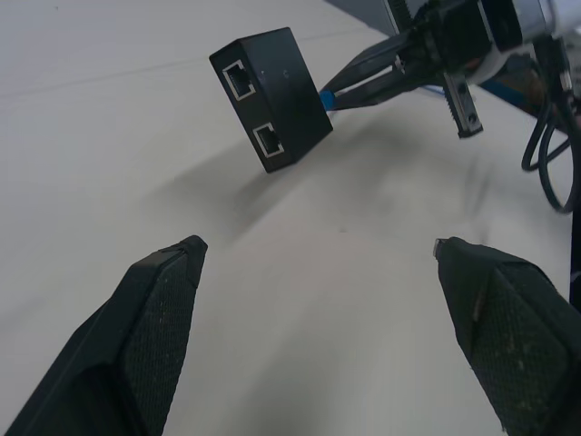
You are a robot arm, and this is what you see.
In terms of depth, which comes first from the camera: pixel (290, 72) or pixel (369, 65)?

Pixel (290, 72)

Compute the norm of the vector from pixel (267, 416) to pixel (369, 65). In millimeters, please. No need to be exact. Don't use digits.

Two hundred one millimetres

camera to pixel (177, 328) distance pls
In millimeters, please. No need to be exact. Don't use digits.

Eighty-one millimetres

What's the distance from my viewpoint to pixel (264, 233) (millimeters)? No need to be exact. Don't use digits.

Two hundred sixteen millimetres

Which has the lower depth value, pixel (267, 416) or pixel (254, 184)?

Pixel (267, 416)

